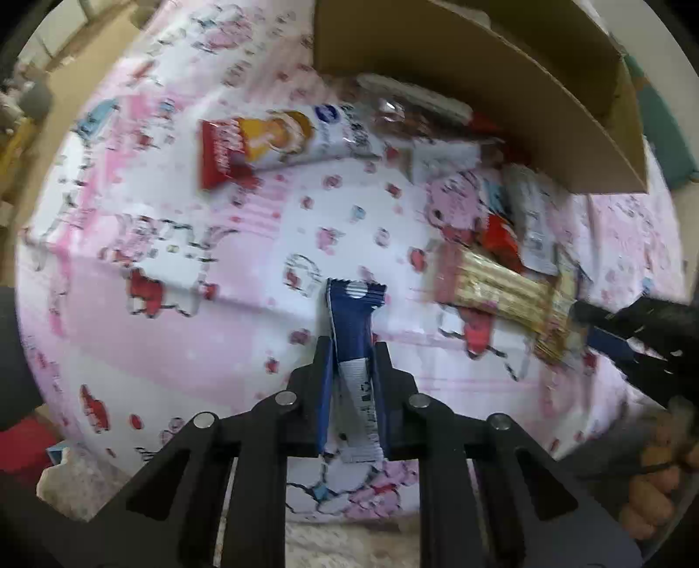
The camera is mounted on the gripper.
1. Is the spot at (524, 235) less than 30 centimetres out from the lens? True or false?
true
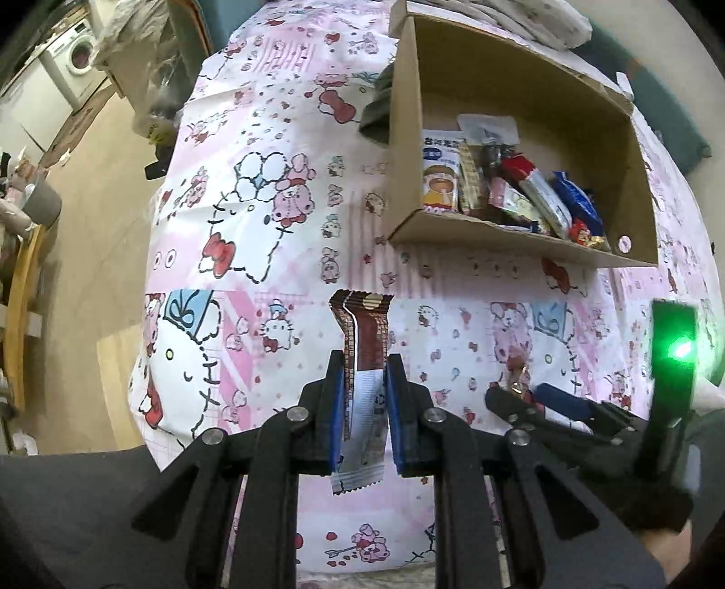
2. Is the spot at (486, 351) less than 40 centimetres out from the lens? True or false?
true
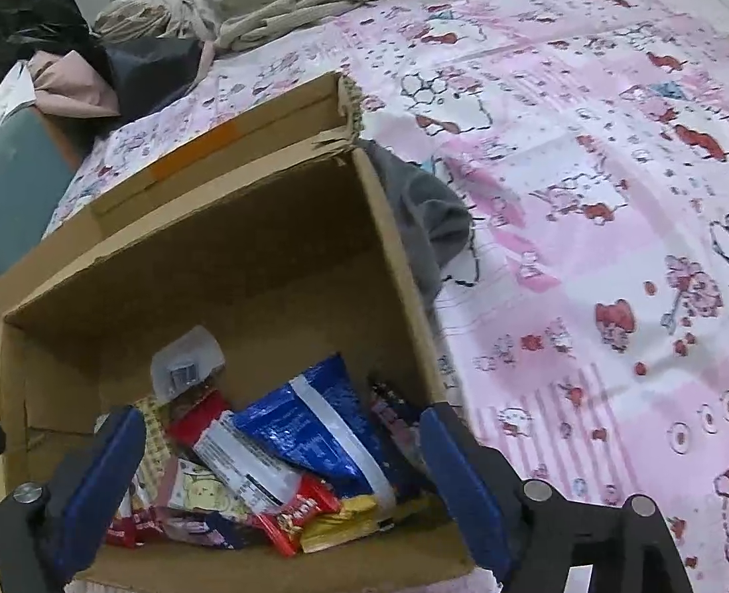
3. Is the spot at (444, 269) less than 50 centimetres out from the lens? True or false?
true
